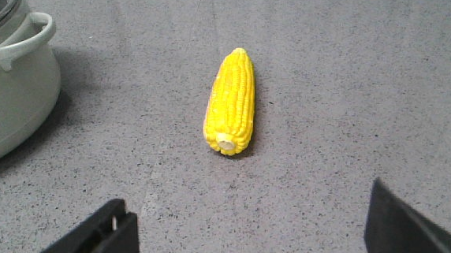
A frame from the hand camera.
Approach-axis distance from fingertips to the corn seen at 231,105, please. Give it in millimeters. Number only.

285

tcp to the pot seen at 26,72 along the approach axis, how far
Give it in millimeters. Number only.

286

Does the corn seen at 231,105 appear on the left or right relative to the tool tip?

left

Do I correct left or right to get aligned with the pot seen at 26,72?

left

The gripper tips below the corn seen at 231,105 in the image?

yes

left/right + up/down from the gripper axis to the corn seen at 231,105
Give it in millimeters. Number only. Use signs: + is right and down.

(-16, 59)

